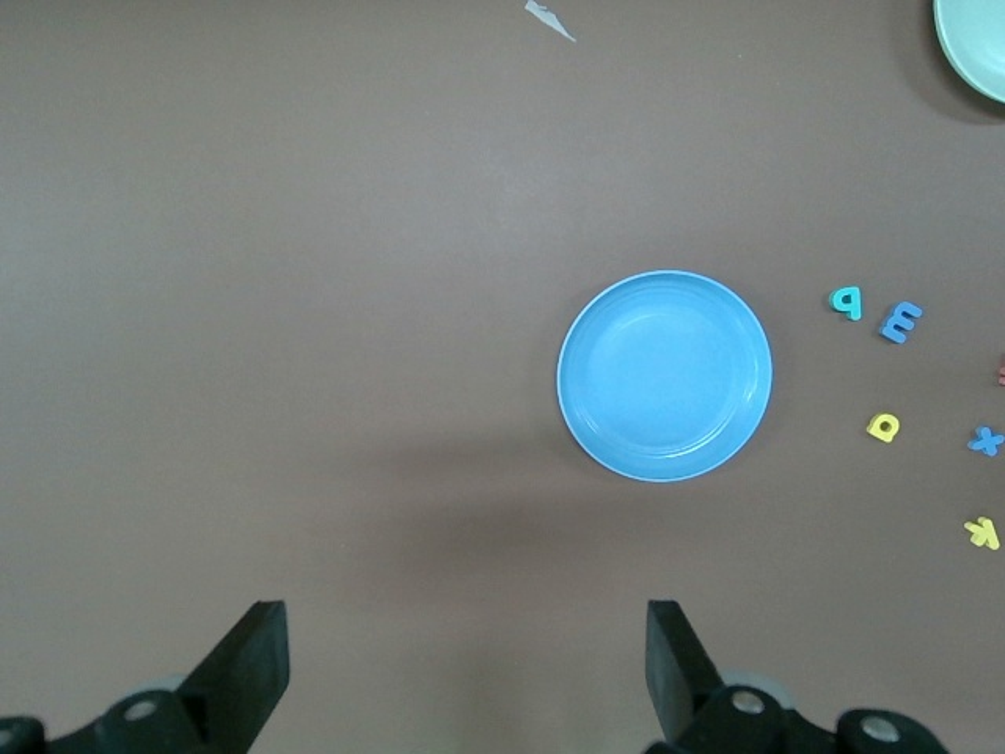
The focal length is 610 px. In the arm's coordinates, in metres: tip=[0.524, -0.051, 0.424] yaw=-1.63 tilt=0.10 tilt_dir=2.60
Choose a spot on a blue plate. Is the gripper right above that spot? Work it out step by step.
Blue plate: pixel (665, 362)
Where the gripper would land: (517, 371)
Gap right in the image ≈ 0.139 m
Gap up in the image ≈ 0.007 m
Image right, in the arm's axes = (cos(yaw), sin(yaw)) = (cos(-1.63), sin(-1.63)) = (-0.059, -0.998)
Image up, in the arm's axes = (-sin(yaw), cos(yaw)) = (0.998, -0.059)
Move = gap right × image right + gap up × image up = 0.139 × (-0.059, -0.998) + 0.007 × (0.998, -0.059) = (-0.001, -0.139) m
Goal = tip + move = (0.524, -0.051) + (-0.001, -0.139) = (0.523, -0.190) m
Length of the move = √((-0.001)² + (-0.139)²) = 0.139 m
Lined up (within 0.02 m)? 0.139 ≥ 0.02, so no
